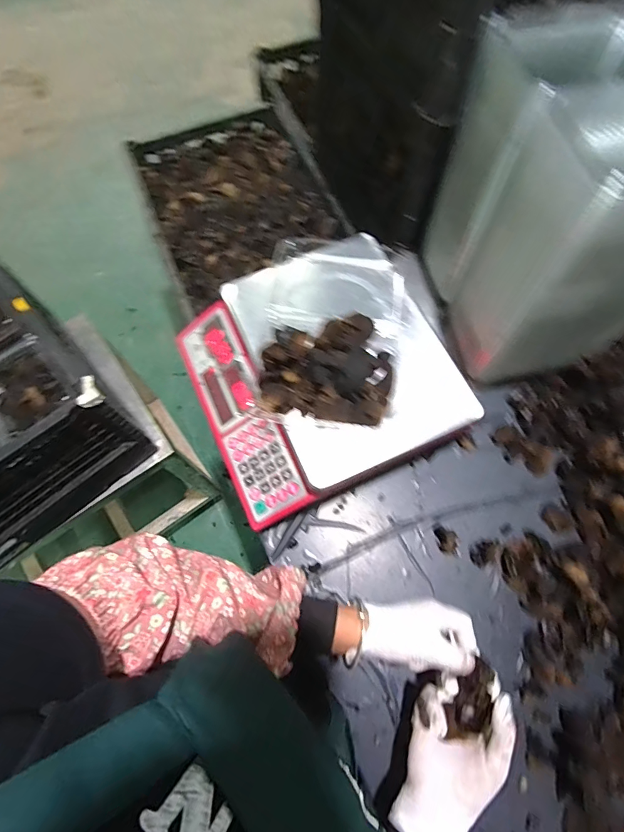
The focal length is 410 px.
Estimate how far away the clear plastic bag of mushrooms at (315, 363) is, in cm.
49.2
